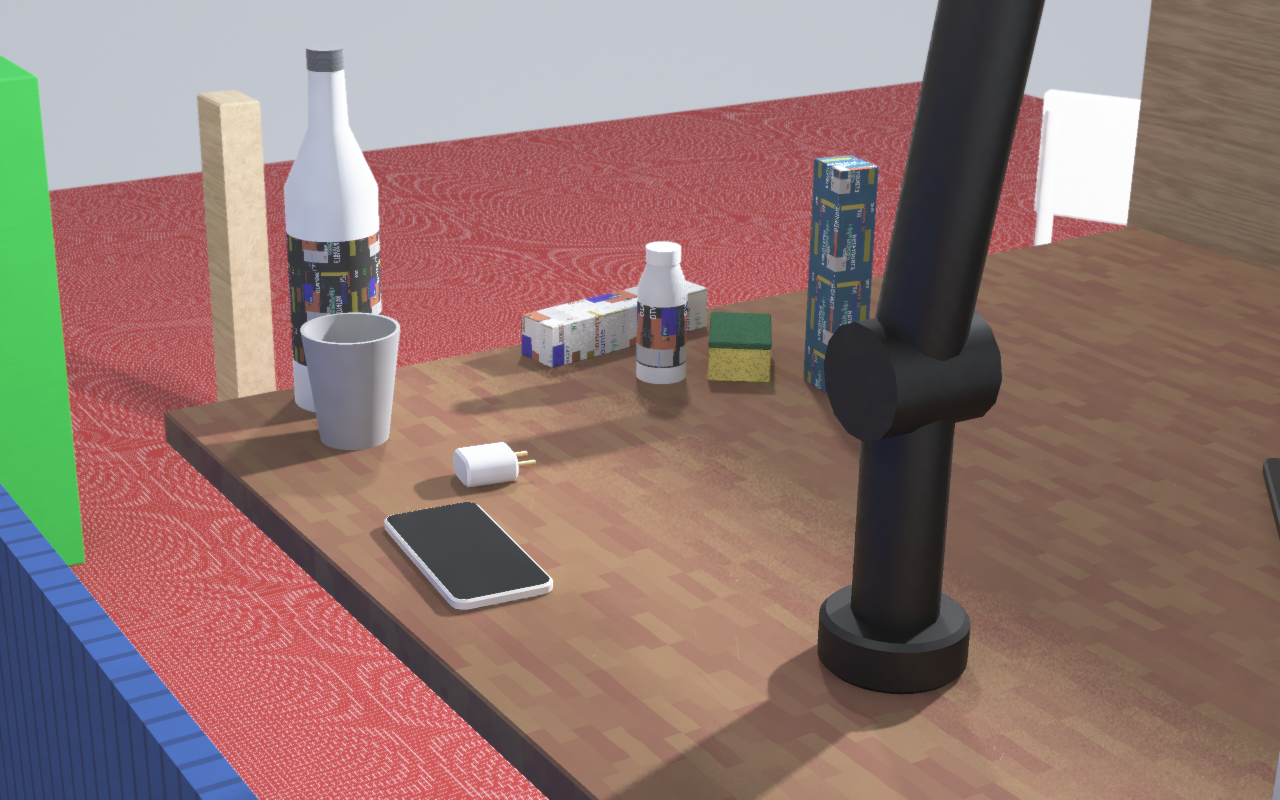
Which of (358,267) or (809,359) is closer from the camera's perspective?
(358,267)

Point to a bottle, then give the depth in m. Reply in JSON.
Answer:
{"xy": [661, 316], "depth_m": 1.655}

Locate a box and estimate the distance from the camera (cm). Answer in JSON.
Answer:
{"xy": [594, 326], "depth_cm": 173.0}

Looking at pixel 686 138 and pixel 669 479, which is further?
pixel 686 138

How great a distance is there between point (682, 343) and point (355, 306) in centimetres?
29.3

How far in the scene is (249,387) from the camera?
3.866 m

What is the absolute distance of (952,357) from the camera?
111.4 cm

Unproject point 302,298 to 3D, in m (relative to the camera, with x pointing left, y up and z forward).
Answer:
(0.278, 0.084, 1.569)

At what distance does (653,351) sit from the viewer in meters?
1.668

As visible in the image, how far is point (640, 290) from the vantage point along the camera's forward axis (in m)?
1.659

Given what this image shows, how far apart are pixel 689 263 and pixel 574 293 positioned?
41.7cm

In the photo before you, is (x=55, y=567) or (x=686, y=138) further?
(x=686, y=138)

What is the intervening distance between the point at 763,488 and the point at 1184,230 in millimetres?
873

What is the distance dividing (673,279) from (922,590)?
54.9cm

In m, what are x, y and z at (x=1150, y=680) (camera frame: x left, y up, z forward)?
(-0.321, -0.176, 1.194)

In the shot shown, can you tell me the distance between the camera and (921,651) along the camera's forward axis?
1.160 m

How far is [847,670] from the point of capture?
3.862ft

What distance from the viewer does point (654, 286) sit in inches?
64.92

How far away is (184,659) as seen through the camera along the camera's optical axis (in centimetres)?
308.6
